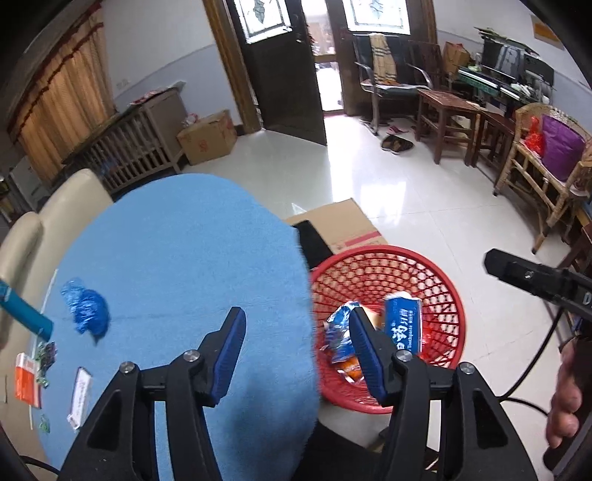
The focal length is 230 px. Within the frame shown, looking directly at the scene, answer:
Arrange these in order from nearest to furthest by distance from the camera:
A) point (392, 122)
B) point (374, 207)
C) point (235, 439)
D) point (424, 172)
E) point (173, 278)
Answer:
point (235, 439)
point (173, 278)
point (374, 207)
point (424, 172)
point (392, 122)

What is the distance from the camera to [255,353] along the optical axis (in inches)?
8.57

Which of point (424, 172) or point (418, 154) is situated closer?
point (424, 172)

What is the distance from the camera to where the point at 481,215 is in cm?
94.6

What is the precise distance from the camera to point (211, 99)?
70.61 inches

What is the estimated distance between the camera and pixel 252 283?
0.895ft

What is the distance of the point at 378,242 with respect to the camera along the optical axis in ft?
1.613

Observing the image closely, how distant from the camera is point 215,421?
17.4 cm

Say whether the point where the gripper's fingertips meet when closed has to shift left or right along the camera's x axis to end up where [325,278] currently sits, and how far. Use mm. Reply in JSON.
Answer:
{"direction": "right", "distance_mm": 45}

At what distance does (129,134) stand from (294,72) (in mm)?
1471

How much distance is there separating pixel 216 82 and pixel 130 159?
1.109 m

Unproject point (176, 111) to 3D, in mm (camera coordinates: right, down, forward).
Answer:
(-1142, -1364, 1644)

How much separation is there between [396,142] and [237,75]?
62.33 inches

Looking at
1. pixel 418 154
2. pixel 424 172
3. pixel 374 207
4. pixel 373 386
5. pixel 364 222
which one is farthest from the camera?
pixel 418 154

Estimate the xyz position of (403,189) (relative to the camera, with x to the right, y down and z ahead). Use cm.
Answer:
(63.4, -37.9, 118.4)

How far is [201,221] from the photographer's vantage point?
37.4cm

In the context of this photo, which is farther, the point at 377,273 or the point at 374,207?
the point at 374,207

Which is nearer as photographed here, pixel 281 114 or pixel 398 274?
pixel 398 274

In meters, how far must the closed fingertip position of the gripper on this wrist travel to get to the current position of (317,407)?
0.140

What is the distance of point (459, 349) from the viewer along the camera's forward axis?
207 mm

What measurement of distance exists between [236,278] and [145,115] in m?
1.897

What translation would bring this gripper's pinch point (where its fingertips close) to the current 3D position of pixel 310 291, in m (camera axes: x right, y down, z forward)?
(0.019, 0.010, 0.139)

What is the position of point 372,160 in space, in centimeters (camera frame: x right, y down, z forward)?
(53.5, -65.1, 142.1)

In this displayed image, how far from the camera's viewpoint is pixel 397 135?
1604 millimetres

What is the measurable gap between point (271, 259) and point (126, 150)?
2153 millimetres

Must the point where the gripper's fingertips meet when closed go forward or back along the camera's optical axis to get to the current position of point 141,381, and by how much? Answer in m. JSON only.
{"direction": "back", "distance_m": 0.072}

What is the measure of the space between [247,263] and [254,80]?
7.223 feet
